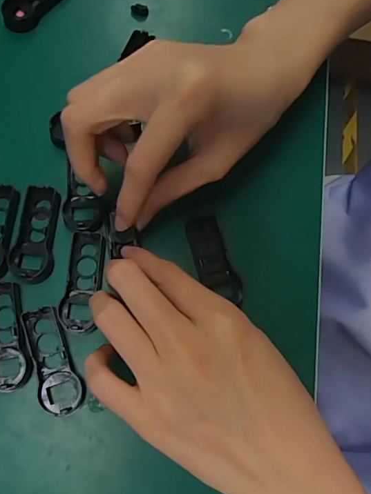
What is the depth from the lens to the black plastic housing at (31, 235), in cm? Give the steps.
Edge pixels: (39, 186), (28, 283)
Actual size across the view ≈ 5.5 cm
Apparent size = sqrt((39 - 28)^2 + (283 - 186)^2) = 98 px
Focal length ≈ 390 px
Distance from the camera = focal length * actual size / apparent size = 390 * 5.5 / 98 = 21.9 cm
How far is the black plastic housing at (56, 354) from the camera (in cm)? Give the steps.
Edge pixels: (43, 307), (66, 415)
Actual size across the view ≈ 5.7 cm
Apparent size = sqrt((66 - 43)^2 + (415 - 307)^2) = 110 px
Distance from the camera = focal length * actual size / apparent size = 390 * 5.7 / 110 = 20.2 cm
